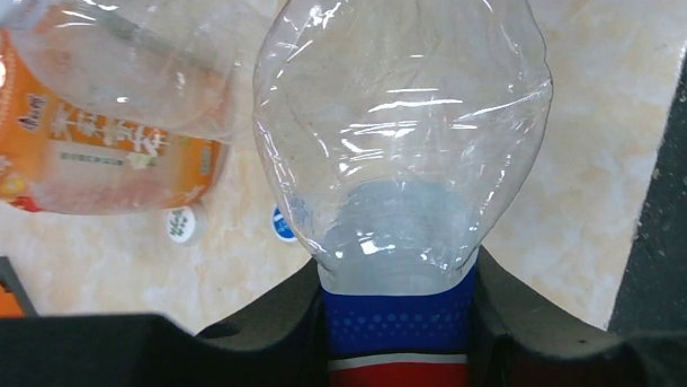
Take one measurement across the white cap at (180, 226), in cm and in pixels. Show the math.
Actual size ≈ 3.0 cm
Endpoints: (167, 231), (206, 219)
Size in pixels = sqrt((206 - 167)^2 + (231 - 219)^2) = 41 px
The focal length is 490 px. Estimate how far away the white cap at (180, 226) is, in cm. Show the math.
Depth = focal length * actual size / size in pixels = 490 * 3.0 / 41 = 35.9 cm
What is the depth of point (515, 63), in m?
0.094
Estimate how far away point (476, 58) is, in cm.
9.1
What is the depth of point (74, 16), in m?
0.150
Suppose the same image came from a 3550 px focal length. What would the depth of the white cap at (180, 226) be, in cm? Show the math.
Depth = focal length * actual size / size in pixels = 3550 * 3.0 / 41 = 259.8 cm
